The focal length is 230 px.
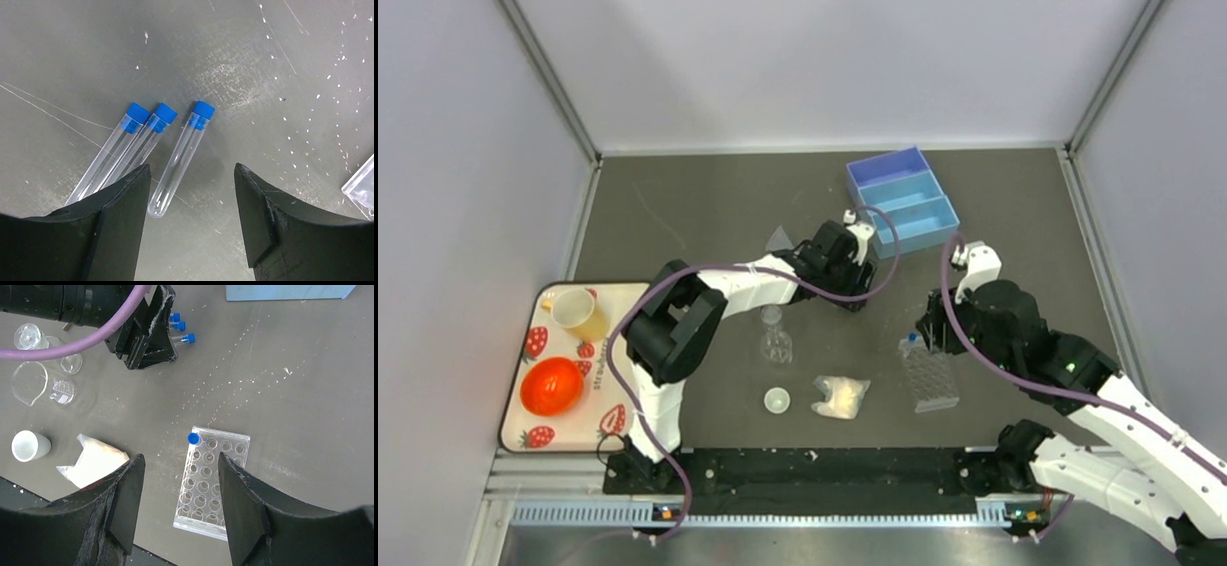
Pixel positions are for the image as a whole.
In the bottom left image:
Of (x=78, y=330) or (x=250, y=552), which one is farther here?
(x=78, y=330)

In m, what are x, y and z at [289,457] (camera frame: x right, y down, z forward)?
(0.139, 0.041, 0.310)

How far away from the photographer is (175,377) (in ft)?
1.148

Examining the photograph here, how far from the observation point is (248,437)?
32.0 centimetres

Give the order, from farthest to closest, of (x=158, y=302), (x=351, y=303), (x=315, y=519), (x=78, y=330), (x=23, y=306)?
(x=78, y=330) > (x=351, y=303) > (x=158, y=302) > (x=23, y=306) > (x=315, y=519)

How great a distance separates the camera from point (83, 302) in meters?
0.208

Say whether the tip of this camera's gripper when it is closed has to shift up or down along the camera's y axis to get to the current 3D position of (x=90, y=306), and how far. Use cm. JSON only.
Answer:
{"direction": "up", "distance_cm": 13.4}

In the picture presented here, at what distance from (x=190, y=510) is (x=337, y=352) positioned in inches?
11.86

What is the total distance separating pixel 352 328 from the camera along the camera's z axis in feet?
1.028

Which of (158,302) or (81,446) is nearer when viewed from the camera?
(158,302)

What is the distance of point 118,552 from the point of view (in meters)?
0.090

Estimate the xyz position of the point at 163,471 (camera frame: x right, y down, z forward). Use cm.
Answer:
(-3.5, 6.5, 33.8)

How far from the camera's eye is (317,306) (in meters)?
0.325

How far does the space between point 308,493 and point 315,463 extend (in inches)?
1.62

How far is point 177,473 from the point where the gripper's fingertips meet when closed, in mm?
191

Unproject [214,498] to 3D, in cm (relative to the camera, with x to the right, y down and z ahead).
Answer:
(3.9, 9.9, 32.1)

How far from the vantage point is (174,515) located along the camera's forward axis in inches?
12.89

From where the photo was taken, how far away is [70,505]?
69mm

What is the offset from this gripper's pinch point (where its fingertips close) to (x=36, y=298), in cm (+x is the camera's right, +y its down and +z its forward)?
(-12.0, -12.6, 3.7)

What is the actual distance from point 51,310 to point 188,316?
21.1cm

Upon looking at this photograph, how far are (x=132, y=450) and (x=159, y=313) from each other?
19.8 centimetres

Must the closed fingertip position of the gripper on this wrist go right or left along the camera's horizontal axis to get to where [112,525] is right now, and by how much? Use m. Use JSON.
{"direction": "left", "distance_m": 0.023}

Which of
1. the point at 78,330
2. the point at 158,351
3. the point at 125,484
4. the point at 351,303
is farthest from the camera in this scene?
the point at 78,330

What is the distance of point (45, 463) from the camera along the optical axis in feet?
1.223

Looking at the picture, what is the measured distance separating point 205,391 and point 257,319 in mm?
131

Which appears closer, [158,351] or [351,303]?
[158,351]

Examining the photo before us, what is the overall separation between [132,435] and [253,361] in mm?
211
